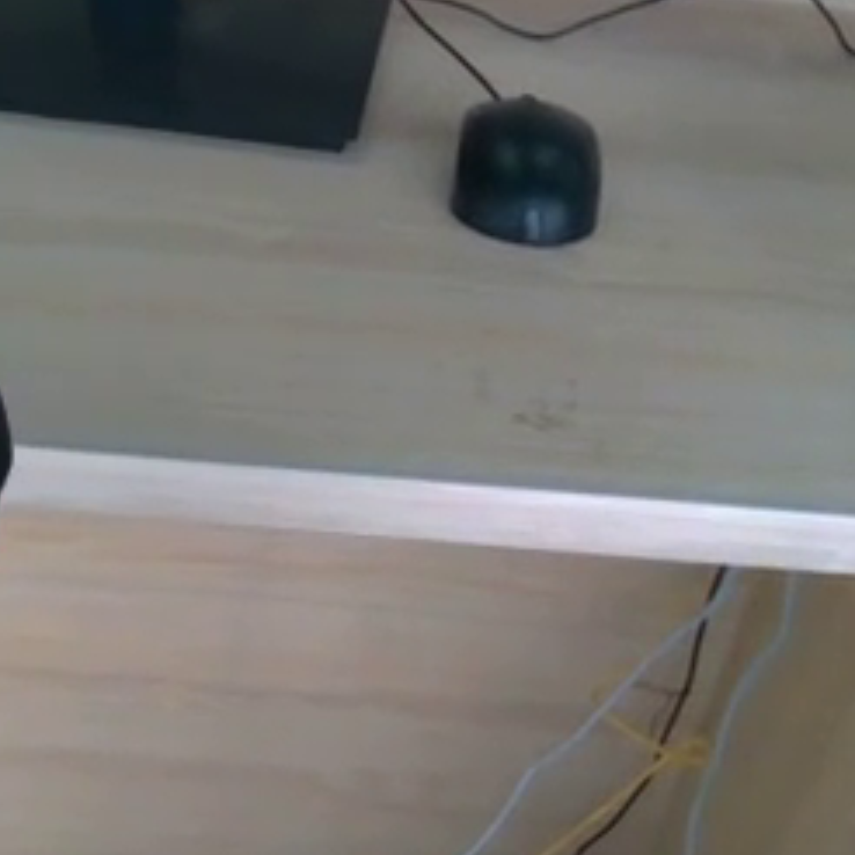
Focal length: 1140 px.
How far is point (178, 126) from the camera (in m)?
0.438
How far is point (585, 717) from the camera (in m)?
1.030
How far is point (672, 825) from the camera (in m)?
1.081
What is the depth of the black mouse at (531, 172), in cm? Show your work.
Actual size: about 5.0 cm
Endpoints: (457, 172), (599, 172)
Size in the image = 599 - 457 = 142 px
Depth = focal length * actual size / size in the image = 1140 * 5.0 / 142 = 40.1 cm
